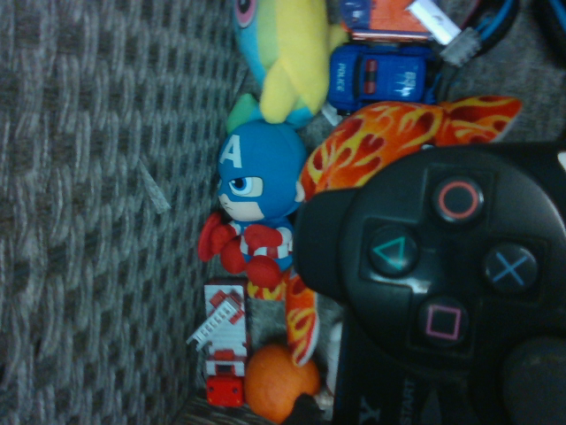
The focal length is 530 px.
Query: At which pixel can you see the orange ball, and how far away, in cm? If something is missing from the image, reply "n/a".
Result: (279, 382), 44.3 centimetres
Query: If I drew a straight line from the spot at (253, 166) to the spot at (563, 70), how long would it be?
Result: ~22.6 centimetres
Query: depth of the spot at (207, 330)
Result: ~47.4 centimetres
